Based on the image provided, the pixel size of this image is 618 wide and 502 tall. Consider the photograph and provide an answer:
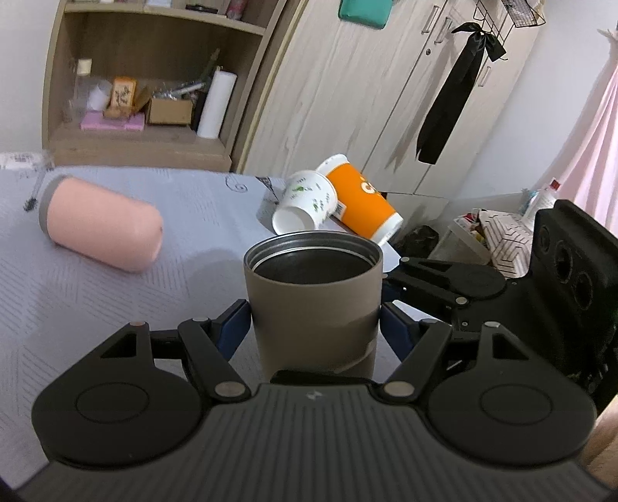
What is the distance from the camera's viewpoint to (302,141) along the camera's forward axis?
2.274ft

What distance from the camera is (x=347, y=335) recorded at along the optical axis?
120 millimetres

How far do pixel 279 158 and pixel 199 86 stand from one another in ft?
1.08

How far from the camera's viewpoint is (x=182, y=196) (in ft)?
1.05

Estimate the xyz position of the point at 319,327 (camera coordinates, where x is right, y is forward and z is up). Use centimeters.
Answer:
(0.3, 11.6, -3.8)

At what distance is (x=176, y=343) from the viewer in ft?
0.28

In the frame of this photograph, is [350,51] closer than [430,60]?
Yes

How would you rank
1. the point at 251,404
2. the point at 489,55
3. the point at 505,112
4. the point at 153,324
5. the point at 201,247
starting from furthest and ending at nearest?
the point at 505,112 → the point at 489,55 → the point at 201,247 → the point at 153,324 → the point at 251,404

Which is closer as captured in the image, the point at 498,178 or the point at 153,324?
the point at 153,324

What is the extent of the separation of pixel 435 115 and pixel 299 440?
858 millimetres

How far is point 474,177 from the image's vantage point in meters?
1.26

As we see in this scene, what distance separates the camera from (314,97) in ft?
2.02

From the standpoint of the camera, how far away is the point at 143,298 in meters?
0.20

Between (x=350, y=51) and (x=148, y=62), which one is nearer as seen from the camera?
(x=350, y=51)

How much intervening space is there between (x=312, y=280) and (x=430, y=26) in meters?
0.80

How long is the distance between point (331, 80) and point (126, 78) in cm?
54.6

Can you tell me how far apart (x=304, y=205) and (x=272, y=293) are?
0.21 meters

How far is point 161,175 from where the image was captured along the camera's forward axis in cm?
33.6

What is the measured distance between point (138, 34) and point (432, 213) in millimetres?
1424

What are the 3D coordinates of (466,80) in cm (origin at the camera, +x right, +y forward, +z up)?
(43.0, 63.2, 43.7)

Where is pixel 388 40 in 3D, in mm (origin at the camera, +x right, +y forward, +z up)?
(189, 579, 490)

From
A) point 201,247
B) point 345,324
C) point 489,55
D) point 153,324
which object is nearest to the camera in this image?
point 345,324

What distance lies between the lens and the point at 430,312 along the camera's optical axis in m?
0.17
